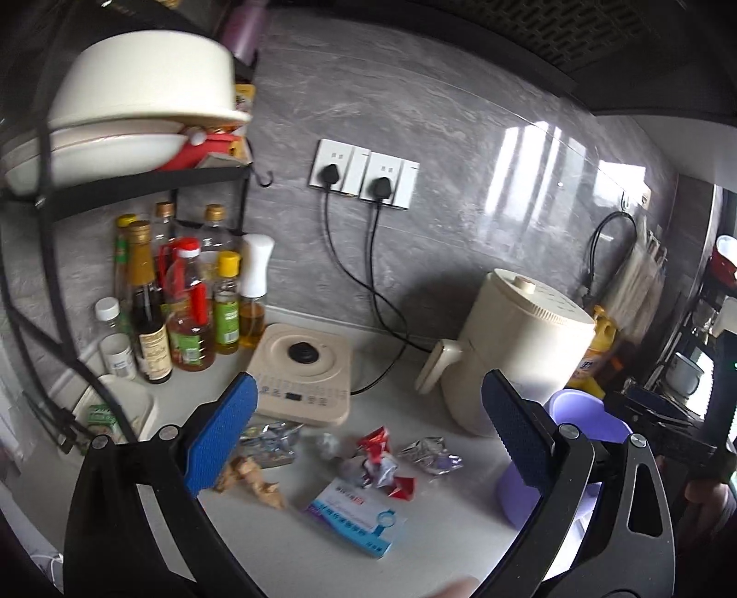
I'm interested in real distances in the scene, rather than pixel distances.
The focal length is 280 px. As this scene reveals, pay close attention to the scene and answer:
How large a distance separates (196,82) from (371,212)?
0.380 metres

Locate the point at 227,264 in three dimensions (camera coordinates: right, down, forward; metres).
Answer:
(-0.215, -0.048, 0.398)

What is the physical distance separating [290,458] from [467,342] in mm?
330

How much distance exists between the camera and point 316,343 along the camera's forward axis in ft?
1.728

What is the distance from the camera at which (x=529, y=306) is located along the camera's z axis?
1.139 ft

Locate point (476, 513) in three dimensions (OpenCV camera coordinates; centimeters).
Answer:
(15.1, 30.3, 28.4)

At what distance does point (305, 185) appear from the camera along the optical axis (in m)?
0.458

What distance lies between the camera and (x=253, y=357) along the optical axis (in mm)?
441

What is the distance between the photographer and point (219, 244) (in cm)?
41.5

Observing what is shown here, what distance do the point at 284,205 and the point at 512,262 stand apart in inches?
18.22

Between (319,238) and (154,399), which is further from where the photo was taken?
(319,238)

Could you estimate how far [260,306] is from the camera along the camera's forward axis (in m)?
0.486

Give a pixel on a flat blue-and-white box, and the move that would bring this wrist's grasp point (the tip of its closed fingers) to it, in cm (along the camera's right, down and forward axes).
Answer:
(354, 516), offset (-1.4, 21.4, 11.6)

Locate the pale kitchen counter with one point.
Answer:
(323,543)

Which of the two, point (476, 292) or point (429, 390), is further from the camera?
point (476, 292)

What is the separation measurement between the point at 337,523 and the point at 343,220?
0.459 metres

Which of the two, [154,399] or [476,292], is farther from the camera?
[476,292]

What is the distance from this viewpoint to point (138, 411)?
10.59 inches

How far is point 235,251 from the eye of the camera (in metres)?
0.446
